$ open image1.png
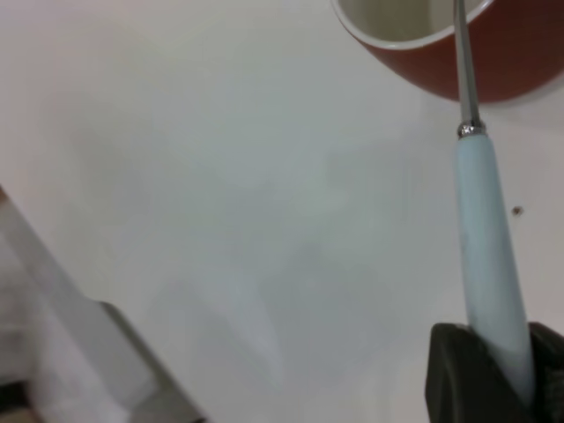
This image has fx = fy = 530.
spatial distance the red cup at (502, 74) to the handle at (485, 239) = 110 millimetres.
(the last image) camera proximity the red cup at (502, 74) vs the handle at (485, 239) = The handle.
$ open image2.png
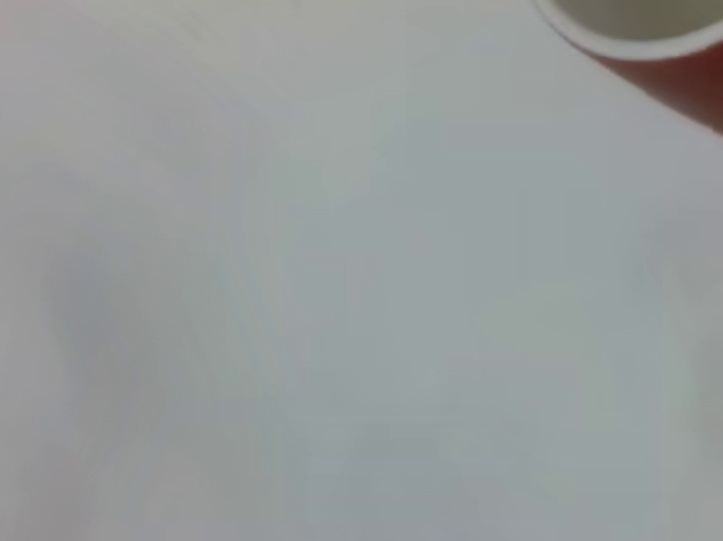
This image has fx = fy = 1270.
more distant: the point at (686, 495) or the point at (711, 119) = The point at (686, 495).
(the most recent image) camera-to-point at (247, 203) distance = 431 millimetres.
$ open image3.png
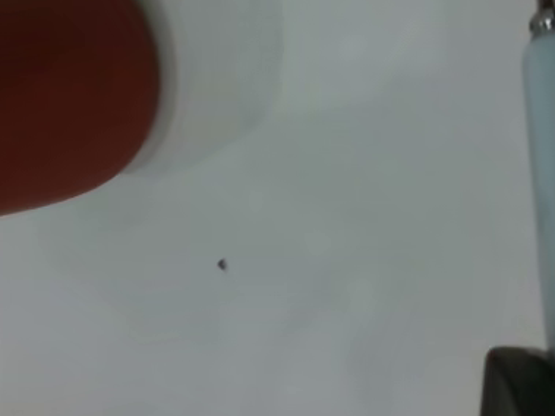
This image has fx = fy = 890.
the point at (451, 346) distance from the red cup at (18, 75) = 154 millimetres.
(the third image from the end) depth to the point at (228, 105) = 370 millimetres.
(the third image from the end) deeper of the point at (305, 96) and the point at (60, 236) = The point at (60, 236).
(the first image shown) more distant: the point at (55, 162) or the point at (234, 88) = The point at (55, 162).
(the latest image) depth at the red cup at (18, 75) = 262 millimetres.
